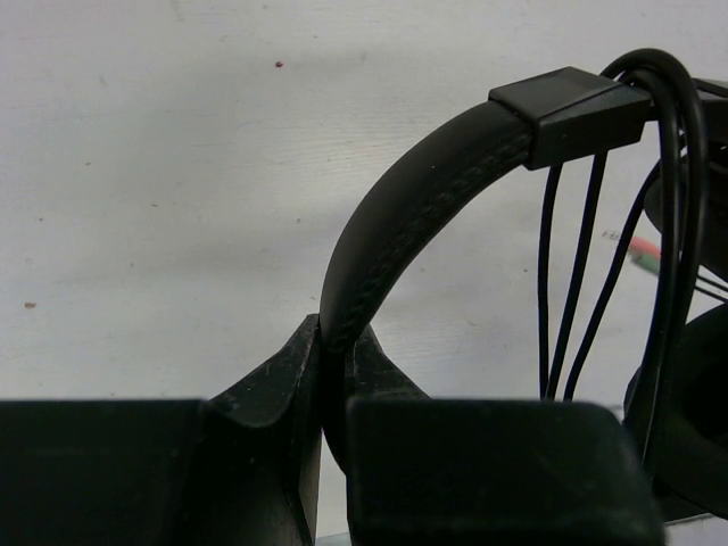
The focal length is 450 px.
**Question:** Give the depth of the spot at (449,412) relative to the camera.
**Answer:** 3.3 centimetres

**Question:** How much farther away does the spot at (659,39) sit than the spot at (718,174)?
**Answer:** 21.3 centimetres

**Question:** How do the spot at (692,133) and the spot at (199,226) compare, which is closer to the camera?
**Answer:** The spot at (692,133)

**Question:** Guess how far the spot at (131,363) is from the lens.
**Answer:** 30.8 centimetres

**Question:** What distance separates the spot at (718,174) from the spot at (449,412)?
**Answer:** 11.7 centimetres

